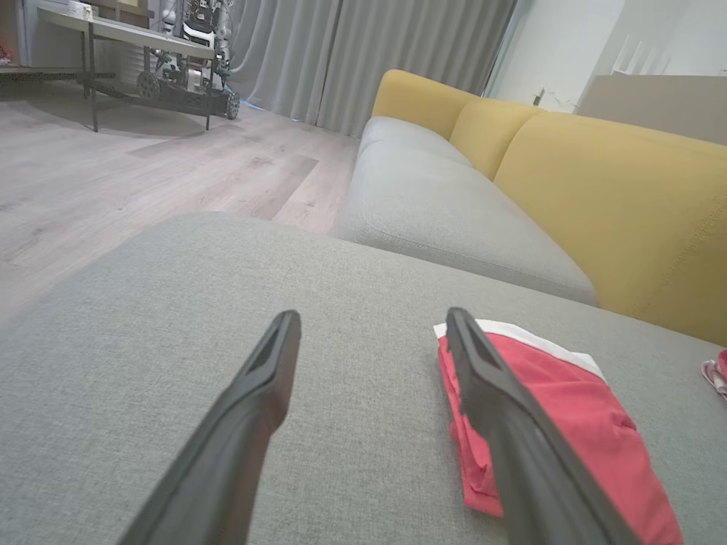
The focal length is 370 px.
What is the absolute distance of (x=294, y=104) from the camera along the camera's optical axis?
145.50 inches

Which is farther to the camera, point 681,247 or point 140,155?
point 140,155

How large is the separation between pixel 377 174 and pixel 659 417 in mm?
848

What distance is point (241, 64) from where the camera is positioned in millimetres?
3587

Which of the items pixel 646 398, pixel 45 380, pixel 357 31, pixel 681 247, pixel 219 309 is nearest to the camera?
pixel 45 380

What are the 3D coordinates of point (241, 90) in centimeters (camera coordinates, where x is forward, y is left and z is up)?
(368.3, 119.1, 178.0)

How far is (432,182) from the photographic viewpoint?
1036mm

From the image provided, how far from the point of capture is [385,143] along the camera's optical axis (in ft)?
5.145

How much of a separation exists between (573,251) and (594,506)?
1.041m

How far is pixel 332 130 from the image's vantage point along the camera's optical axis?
12.356ft

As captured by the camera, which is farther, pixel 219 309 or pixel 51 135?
pixel 51 135

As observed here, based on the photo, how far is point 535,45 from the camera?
8.271ft

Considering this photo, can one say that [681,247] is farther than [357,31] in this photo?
No

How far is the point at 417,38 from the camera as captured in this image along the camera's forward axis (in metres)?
3.390

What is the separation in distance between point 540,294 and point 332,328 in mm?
351

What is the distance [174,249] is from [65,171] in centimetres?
131.3

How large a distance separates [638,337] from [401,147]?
3.991 ft

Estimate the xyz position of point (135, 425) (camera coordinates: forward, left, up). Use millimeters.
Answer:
(214, 134, -90)

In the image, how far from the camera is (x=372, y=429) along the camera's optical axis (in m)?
0.249

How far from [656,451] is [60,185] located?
1.613 meters

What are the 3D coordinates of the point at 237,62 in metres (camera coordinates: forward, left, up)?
(3.571, 1.191, 1.993)

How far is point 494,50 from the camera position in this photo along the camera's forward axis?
338.4cm

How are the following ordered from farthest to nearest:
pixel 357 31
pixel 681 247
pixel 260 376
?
pixel 357 31 → pixel 681 247 → pixel 260 376
